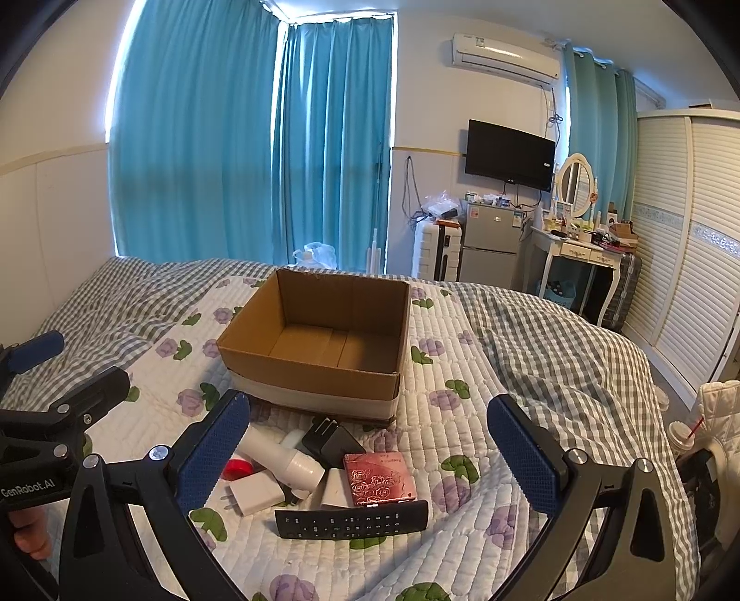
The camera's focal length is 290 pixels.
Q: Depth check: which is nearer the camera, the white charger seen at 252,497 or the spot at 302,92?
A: The white charger seen at 252,497, I think.
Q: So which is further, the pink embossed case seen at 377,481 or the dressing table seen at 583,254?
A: The dressing table.
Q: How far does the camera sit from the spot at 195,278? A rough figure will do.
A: 60 centimeters.
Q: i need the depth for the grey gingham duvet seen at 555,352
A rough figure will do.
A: Around 40 centimeters.
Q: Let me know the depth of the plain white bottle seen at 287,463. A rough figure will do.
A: 26 centimeters.
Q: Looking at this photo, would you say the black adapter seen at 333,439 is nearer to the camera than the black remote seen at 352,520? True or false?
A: False.
